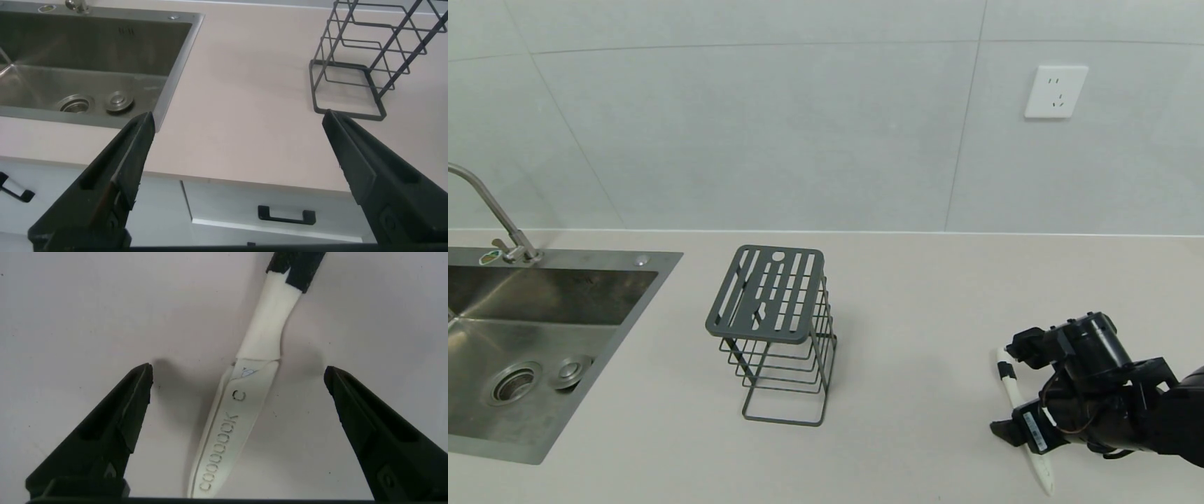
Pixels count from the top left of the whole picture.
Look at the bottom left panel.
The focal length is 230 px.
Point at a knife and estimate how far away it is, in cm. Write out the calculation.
Pixel: (247, 402)
Opposite edges: (232, 365), (272, 381)
Apparent span = √((272 - 232)² + (381 - 365)²) = 43 px
Physical span ≈ 2.7 cm
Depth = focal length × physical span / apparent span = 230 × 2.7 / 43 = 14.4 cm
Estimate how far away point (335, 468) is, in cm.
15.5
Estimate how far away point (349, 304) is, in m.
0.14
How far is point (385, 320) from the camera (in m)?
0.14
